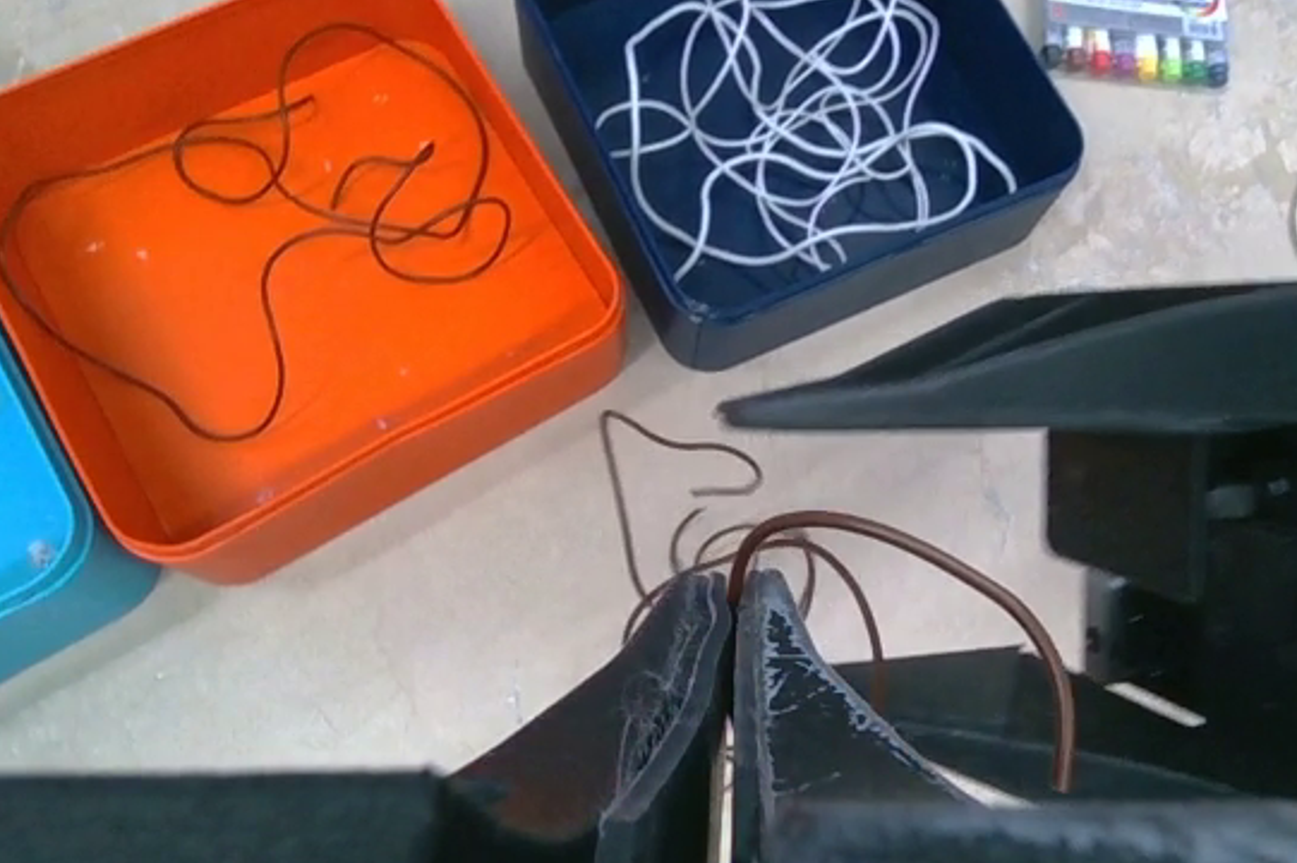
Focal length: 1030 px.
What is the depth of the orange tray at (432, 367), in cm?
38.1
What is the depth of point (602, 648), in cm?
38.7
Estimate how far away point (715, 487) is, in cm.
41.1
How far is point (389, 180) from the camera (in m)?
0.43
